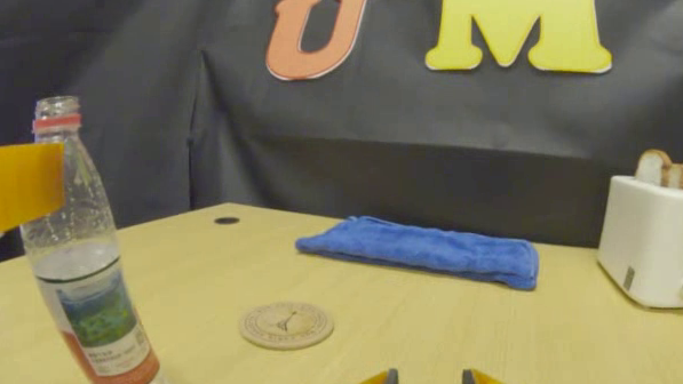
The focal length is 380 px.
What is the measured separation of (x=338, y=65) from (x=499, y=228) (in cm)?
54.8

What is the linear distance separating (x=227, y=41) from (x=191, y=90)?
0.669 ft

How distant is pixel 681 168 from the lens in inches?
12.62

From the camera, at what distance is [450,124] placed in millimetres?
660

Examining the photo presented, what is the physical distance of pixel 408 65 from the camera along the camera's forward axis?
71.5cm

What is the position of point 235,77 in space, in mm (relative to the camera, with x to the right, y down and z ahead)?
(-326, -373, 989)

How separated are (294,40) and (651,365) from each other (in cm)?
102.7

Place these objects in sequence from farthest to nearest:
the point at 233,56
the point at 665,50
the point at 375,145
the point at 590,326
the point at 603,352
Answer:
the point at 233,56 > the point at 375,145 > the point at 665,50 > the point at 590,326 > the point at 603,352

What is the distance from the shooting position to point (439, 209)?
68.4 cm

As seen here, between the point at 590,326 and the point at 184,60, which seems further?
the point at 184,60

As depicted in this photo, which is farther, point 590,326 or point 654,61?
point 654,61

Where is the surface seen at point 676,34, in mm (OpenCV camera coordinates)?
(530, -331, 364)

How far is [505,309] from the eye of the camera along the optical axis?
0.35 meters

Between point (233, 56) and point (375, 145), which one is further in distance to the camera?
point (233, 56)

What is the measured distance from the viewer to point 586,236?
529 mm

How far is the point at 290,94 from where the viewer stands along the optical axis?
88.9cm

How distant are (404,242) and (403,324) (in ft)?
0.69

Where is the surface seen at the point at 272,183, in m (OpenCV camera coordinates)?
(-0.179, -0.026, 0.934)

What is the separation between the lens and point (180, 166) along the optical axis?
3.530 feet

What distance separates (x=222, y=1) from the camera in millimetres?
1085

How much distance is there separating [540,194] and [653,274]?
29.7 centimetres

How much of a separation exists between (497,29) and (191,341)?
2.405ft

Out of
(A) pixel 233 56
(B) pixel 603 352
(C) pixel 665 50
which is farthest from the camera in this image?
(A) pixel 233 56
